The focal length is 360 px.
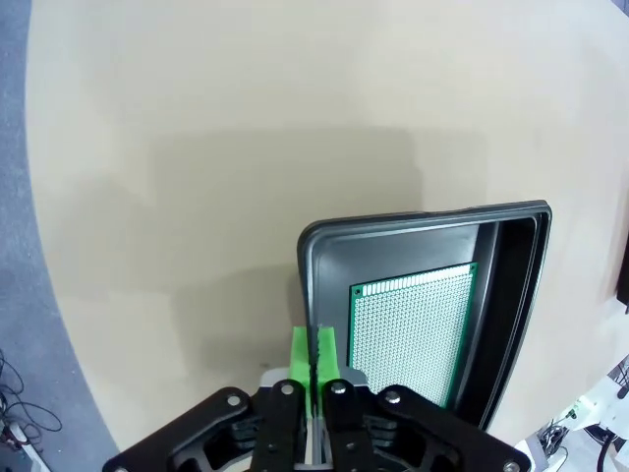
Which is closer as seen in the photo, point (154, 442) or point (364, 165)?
point (154, 442)

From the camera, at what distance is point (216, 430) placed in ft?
0.280

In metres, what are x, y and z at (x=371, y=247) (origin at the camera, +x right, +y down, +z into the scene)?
(0.025, 0.003, 0.156)

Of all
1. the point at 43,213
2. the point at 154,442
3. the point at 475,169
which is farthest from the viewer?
the point at 475,169

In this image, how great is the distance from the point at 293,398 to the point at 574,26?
35.7 centimetres

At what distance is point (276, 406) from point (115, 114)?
14.0 cm

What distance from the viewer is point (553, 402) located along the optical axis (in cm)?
39.2

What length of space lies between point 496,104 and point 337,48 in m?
0.119

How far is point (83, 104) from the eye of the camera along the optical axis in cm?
13.0

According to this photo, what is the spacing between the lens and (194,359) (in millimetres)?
186

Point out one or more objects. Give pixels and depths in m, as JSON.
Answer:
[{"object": "board", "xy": [413, 329], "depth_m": 0.177}]

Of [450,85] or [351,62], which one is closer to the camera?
[351,62]

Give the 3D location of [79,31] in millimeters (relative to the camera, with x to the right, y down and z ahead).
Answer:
(-110, -97, 117)

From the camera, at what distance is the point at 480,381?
0.634ft

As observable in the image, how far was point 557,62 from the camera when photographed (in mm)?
213

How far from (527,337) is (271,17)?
1.126ft

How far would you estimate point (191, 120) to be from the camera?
0.150 m

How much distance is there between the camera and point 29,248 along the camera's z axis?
840 mm
